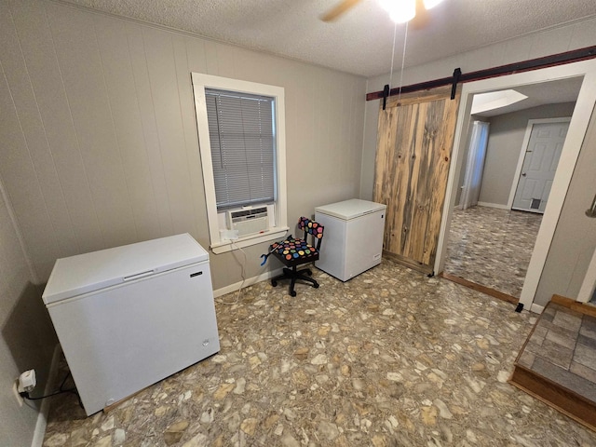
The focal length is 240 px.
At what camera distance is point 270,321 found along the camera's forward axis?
2.12 m

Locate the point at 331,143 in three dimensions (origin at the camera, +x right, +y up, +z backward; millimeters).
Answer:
(417, 978, -2949)

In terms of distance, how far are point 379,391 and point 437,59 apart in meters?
3.00

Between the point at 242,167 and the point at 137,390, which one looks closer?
the point at 137,390

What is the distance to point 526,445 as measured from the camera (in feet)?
3.99

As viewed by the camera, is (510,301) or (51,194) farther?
(510,301)

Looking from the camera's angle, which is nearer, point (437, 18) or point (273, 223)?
point (437, 18)

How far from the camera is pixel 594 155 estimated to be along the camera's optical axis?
1.76 metres

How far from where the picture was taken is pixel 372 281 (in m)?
2.73

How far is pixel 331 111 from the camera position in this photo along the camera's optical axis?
112 inches

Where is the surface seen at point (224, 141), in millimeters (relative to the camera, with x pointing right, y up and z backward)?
(-677, 763, -2223)

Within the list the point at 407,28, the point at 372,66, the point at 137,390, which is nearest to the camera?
the point at 137,390

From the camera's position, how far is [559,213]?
6.38 ft

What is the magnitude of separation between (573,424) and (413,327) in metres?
0.92

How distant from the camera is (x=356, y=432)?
128 cm

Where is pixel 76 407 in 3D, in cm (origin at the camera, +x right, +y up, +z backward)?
(-131, -109, -142)

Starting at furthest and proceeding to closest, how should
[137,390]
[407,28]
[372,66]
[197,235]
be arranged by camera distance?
[372,66] > [197,235] > [407,28] > [137,390]

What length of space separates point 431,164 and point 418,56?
41.9 inches

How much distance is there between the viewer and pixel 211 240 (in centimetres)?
230

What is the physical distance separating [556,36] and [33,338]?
4114 millimetres

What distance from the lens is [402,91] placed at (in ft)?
9.02

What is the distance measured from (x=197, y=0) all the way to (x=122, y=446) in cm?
248

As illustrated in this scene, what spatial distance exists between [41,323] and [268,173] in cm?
208
